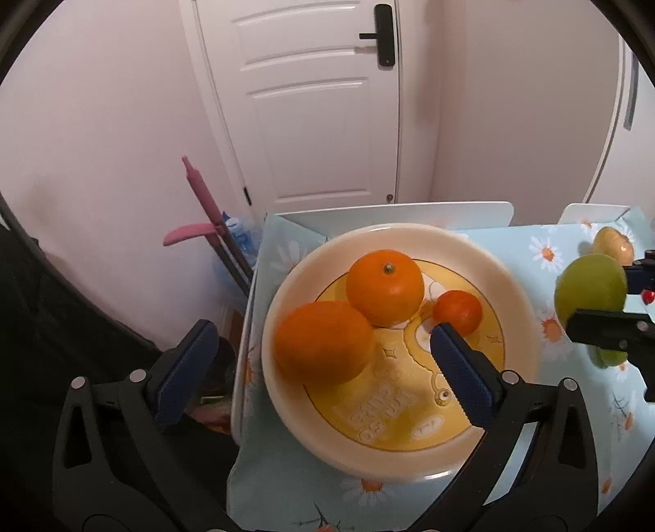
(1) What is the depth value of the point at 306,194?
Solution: That's 124.8 cm.
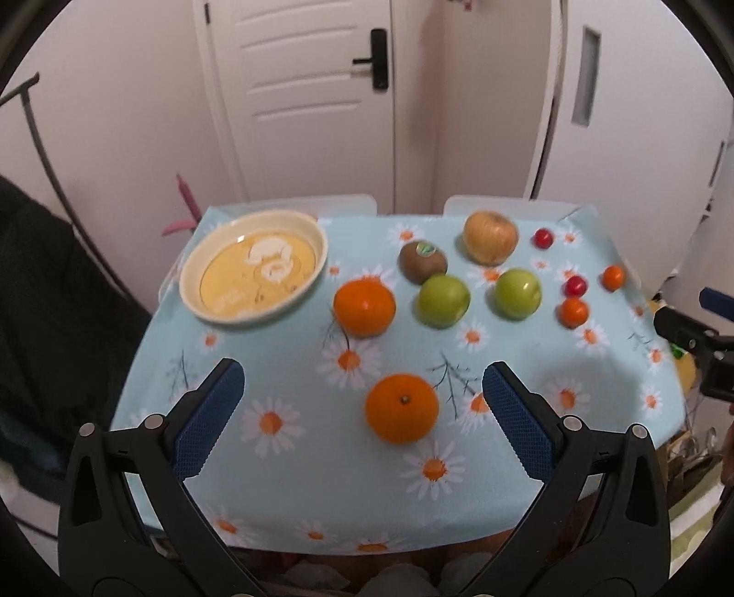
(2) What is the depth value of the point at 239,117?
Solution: That's 102.9 cm.
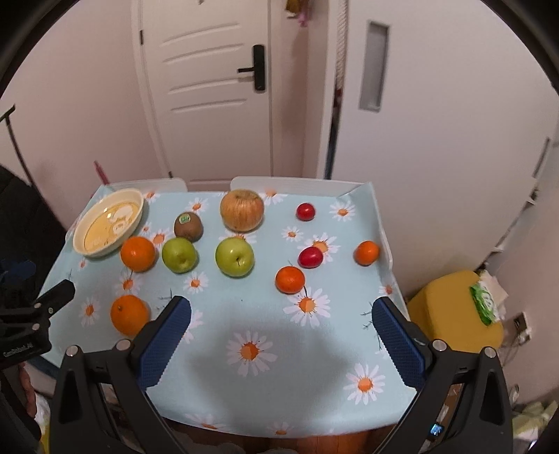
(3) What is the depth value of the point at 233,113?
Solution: That's 106.2 cm.
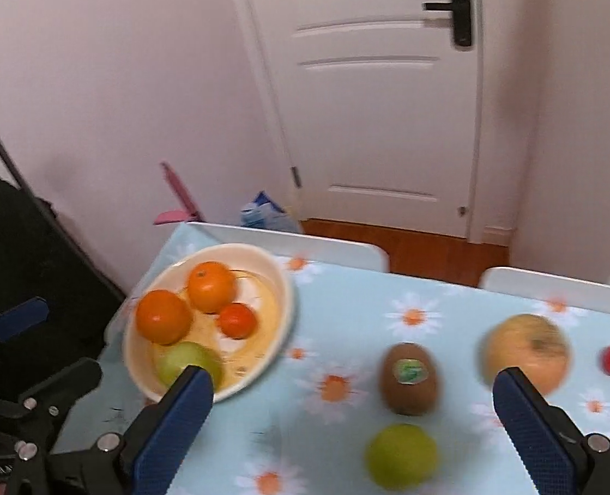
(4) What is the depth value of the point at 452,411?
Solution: That's 22.9 cm.
